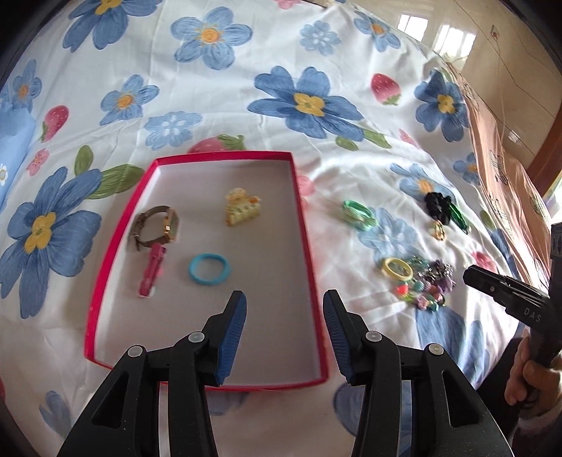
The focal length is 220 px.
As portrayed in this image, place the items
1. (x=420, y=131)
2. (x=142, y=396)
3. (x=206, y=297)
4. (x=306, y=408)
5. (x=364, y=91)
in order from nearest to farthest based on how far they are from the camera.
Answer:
1. (x=142, y=396)
2. (x=306, y=408)
3. (x=206, y=297)
4. (x=364, y=91)
5. (x=420, y=131)

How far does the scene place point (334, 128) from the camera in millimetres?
419

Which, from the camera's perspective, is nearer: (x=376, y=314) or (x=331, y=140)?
(x=376, y=314)

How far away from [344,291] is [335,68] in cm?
55.6

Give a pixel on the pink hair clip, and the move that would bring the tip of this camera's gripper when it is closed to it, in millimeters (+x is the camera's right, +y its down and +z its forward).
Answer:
(153, 269), offset (-133, -6, 59)

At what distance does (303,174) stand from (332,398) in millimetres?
283

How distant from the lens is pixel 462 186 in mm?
503

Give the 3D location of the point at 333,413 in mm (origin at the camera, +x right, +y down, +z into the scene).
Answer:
(38, 137, 129)

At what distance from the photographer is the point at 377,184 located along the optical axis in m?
0.320

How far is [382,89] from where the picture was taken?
0.478m

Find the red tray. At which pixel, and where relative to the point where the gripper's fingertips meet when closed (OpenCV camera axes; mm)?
[306, 225], offset (21, -50, 81)

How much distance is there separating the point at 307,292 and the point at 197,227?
0.141 m

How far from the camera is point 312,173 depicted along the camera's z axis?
311mm

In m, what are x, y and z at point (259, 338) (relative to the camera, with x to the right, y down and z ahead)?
(-0.022, 0.084, 0.173)

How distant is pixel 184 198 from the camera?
259mm

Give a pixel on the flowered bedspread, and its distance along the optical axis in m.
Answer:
(316,63), 0.410 m

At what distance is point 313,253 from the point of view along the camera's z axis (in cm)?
23.5

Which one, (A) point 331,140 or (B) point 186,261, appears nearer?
(B) point 186,261

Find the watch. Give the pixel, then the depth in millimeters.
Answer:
(158, 225), 232 millimeters

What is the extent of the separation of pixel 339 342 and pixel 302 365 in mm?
104

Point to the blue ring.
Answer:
(210, 269)

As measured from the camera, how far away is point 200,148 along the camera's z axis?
0.316 m
